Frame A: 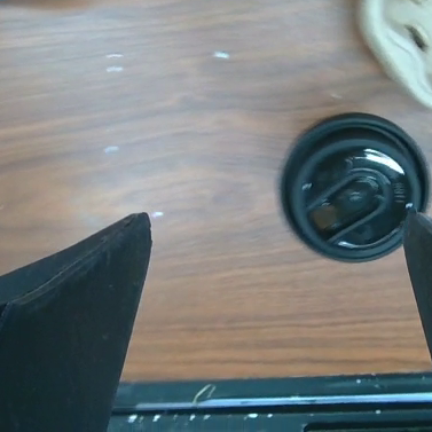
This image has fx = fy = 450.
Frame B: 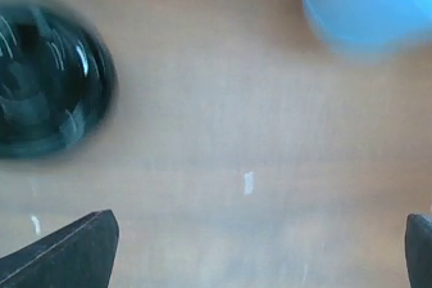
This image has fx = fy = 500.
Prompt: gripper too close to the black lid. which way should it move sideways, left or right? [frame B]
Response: right

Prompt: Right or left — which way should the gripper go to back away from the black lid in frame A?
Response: left

